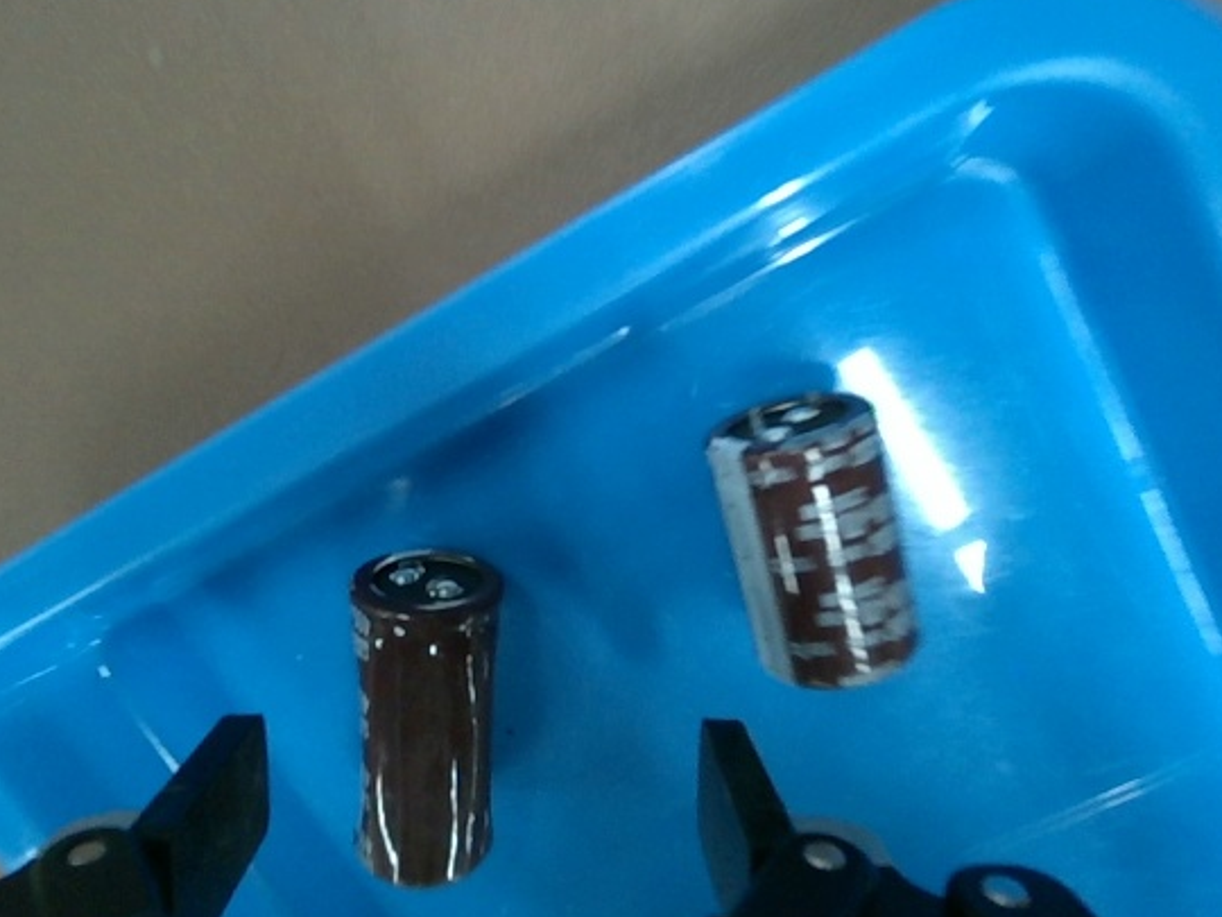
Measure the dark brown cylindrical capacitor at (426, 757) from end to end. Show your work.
True size ~ 6.6 cm
Edges: (426, 551), (426, 884)
Apparent size = 884 - 551 = 333 px
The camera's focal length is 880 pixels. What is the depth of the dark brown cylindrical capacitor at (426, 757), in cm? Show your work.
Distance from the camera = focal length * true size / apparent size = 880 * 6.6 / 333 = 17.4 cm
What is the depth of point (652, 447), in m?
0.171
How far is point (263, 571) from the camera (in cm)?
18.8
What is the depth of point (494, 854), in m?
0.203
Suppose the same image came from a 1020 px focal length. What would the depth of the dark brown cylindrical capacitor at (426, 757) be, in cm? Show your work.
Distance from the camera = focal length * true size / apparent size = 1020 * 6.6 / 333 = 20.2 cm
